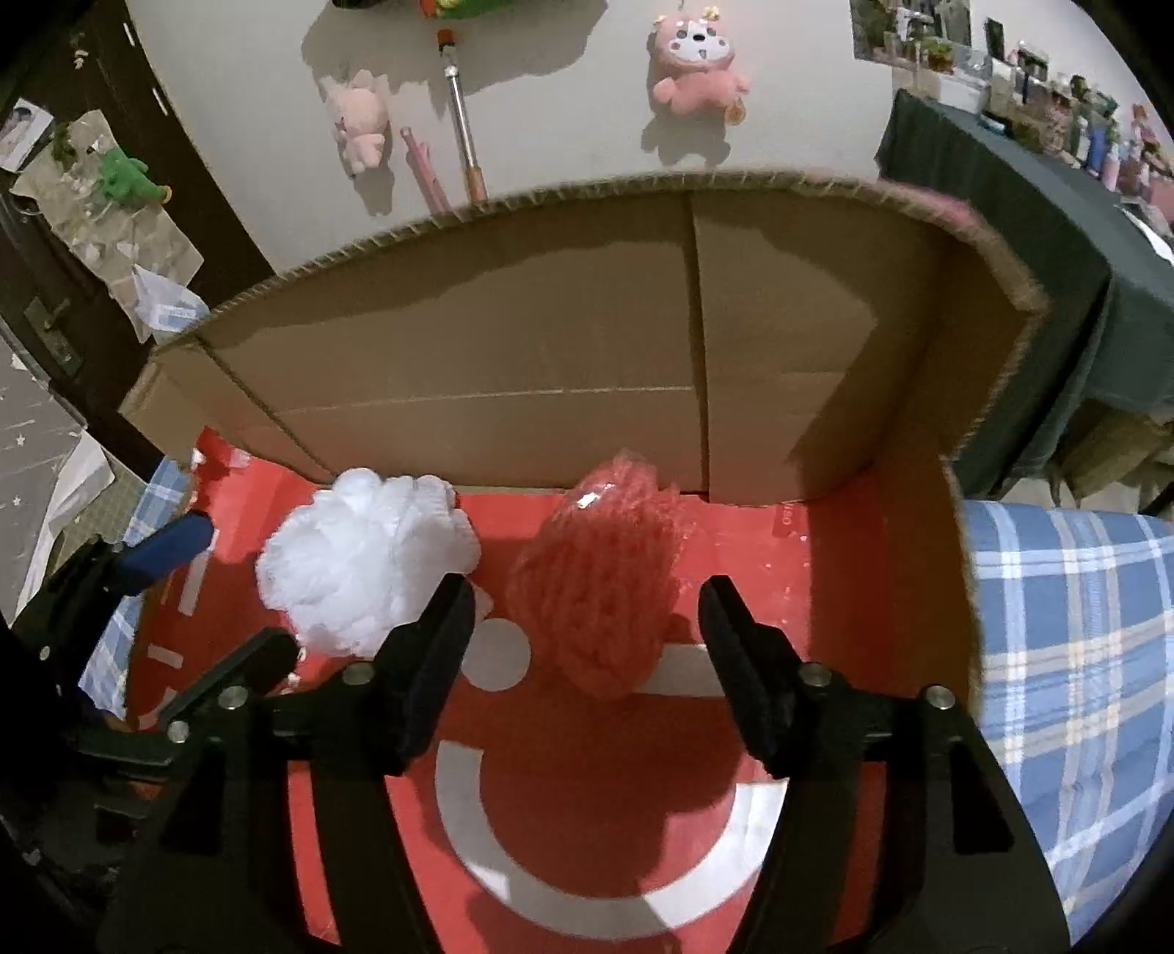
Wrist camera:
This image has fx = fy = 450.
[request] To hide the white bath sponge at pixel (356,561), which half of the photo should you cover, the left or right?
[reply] Left
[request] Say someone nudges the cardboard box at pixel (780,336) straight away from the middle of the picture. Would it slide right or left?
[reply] Right
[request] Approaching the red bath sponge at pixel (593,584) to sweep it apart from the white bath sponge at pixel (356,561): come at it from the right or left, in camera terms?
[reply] Left
